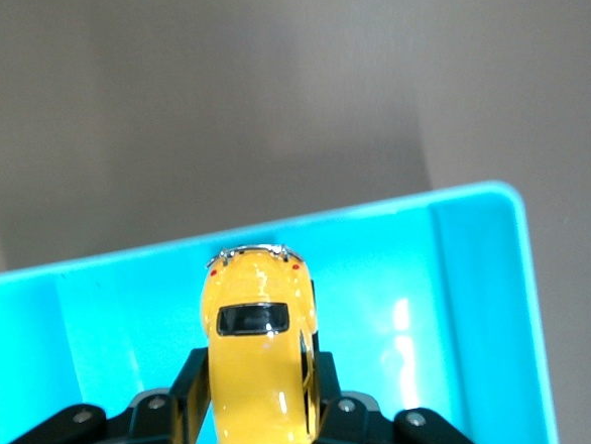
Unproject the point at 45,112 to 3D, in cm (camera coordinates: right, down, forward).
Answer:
(-19.0, -8.3, 29.4)

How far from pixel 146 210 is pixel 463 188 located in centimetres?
23.2

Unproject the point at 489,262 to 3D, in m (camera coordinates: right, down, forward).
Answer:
(0.108, 0.023, 0.217)

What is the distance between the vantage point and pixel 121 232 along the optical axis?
0.296 metres

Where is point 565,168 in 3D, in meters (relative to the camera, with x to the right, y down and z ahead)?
(0.187, -0.037, 0.271)

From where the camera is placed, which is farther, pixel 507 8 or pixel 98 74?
pixel 98 74

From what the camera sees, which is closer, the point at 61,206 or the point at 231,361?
the point at 231,361

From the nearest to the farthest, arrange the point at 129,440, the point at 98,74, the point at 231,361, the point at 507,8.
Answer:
the point at 129,440, the point at 231,361, the point at 507,8, the point at 98,74

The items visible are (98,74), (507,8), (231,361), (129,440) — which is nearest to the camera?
(129,440)

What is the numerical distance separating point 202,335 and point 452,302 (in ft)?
0.613

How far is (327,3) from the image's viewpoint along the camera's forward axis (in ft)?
0.902

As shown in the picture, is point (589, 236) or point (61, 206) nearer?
point (589, 236)

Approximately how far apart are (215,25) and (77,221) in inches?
7.09

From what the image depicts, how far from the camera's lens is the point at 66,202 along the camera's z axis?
0.297m

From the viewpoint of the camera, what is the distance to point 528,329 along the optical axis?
19.0cm

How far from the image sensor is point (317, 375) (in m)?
0.135

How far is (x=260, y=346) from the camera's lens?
0.455 feet

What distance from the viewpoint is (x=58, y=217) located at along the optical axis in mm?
299

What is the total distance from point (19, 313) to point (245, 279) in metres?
0.213

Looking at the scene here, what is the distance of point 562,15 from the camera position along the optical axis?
0.870 feet

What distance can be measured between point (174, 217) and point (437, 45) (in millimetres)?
223

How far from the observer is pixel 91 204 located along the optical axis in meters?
0.296

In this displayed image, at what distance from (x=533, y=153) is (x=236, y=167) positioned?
209mm
